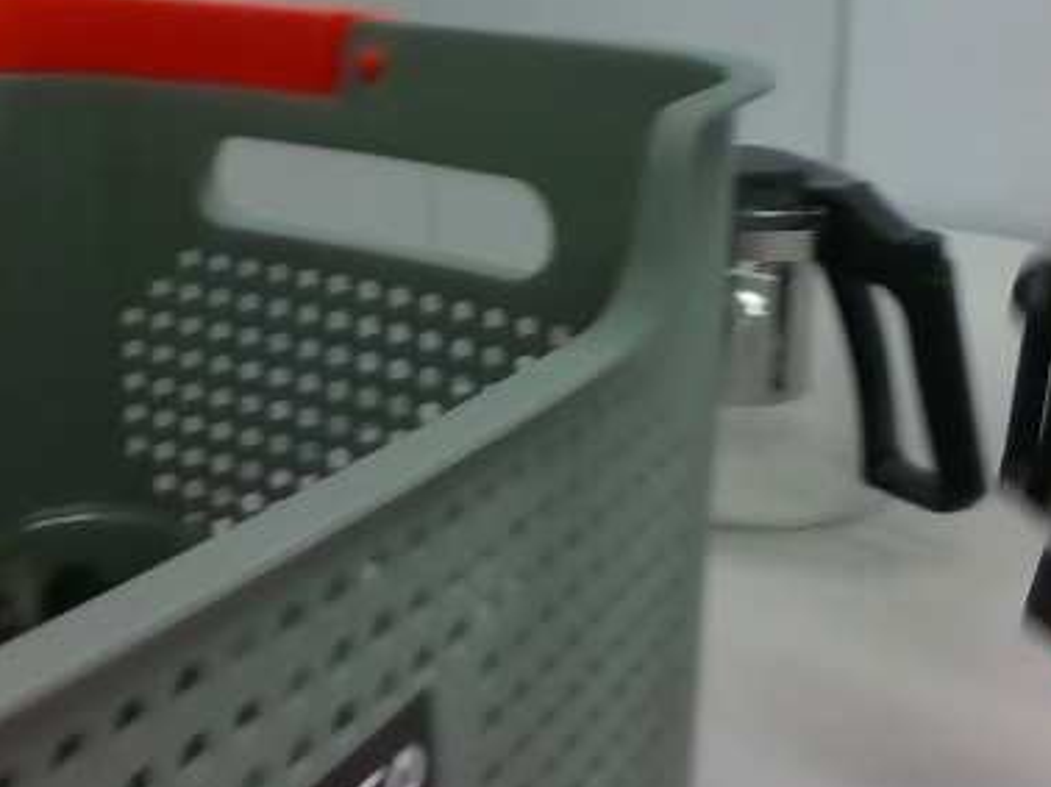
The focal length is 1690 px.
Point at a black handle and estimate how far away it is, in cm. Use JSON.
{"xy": [868, 246], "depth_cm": 54.0}
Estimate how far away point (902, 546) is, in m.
0.57
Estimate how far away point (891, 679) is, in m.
0.48
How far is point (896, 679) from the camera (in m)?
0.48
